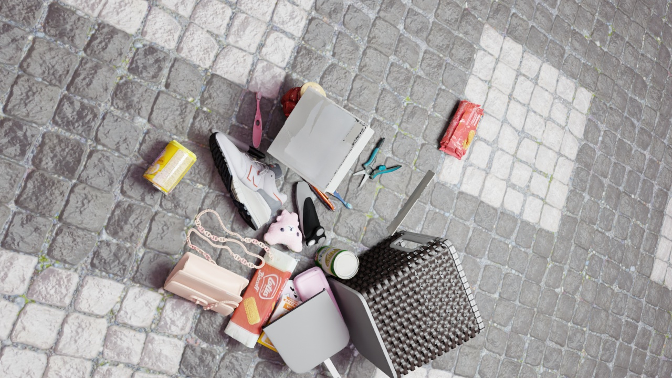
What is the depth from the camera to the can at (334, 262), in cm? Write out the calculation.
Edges: (314, 255), (358, 269)
Real size parallel to the image plane: about 11.1 cm
Size in the image = sqrt((358 - 314)^2 + (269 - 255)^2) = 46 px
Focal length: about 480 px
Distance from the camera = focal length * real size / size in the image = 480 * 11.1 / 46 = 115.8 cm
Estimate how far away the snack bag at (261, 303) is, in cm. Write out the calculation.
Edges: (284, 252), (237, 341)
Real size parallel to the image plane: about 23.1 cm
Size in the image = sqrt((284 - 237)^2 + (341 - 252)^2) = 101 px
Distance from the camera = focal length * real size / size in the image = 480 * 23.1 / 101 = 109.8 cm
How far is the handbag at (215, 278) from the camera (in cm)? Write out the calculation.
Edges: (216, 211), (164, 290)
Real size parallel to the image plane: about 21.1 cm
Size in the image = sqrt((216 - 164)^2 + (290 - 211)^2) = 95 px
Distance from the camera = focal length * real size / size in the image = 480 * 21.1 / 95 = 106.6 cm
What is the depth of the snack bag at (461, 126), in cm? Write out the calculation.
Edges: (474, 103), (449, 154)
Real size parallel to the image plane: about 16.0 cm
Size in the image = sqrt((474 - 449)^2 + (154 - 103)^2) = 57 px
Distance from the camera = focal length * real size / size in the image = 480 * 16.0 / 57 = 134.7 cm
